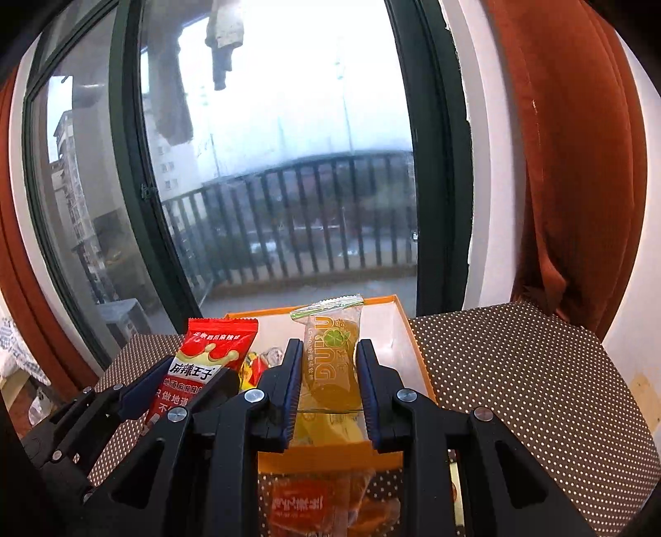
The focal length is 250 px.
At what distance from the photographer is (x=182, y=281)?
71.1 centimetres

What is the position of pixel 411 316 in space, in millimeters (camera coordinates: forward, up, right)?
(769, -105, 255)

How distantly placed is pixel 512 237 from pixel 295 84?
1.991 ft

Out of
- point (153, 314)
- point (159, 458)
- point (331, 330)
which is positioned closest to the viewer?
point (159, 458)

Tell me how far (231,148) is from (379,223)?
423mm

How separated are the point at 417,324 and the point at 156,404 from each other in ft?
1.587

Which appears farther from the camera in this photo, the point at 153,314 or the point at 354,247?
the point at 153,314

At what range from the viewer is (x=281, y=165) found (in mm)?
560

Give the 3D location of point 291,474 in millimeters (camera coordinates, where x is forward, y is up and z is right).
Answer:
(262, -250, -51)

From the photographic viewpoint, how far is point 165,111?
1.526 feet

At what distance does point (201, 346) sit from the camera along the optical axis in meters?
0.145

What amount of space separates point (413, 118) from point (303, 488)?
70.2 cm

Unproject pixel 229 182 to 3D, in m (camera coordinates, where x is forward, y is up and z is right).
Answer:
(0.579, 0.257, -0.256)

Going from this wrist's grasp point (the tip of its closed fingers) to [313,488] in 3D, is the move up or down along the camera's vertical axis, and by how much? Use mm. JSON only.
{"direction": "down", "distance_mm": 200}

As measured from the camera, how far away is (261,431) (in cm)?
6.7

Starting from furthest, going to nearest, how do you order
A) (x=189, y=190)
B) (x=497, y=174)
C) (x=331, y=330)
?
(x=189, y=190), (x=497, y=174), (x=331, y=330)

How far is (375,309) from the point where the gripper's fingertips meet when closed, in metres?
0.289

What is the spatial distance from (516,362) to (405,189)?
0.462m

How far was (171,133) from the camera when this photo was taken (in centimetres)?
50.1

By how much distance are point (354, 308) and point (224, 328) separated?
0.285 feet

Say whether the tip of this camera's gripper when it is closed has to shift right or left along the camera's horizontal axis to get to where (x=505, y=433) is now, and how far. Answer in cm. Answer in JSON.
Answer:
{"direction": "right", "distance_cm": 5.1}

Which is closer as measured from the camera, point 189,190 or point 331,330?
point 331,330

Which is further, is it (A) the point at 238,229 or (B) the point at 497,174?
(A) the point at 238,229

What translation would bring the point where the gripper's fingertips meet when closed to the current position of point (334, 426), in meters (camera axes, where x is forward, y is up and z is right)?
(0.106, -0.113, 0.003)

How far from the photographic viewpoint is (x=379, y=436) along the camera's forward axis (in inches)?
2.60

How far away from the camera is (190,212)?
620 mm

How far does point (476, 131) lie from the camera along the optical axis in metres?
0.403
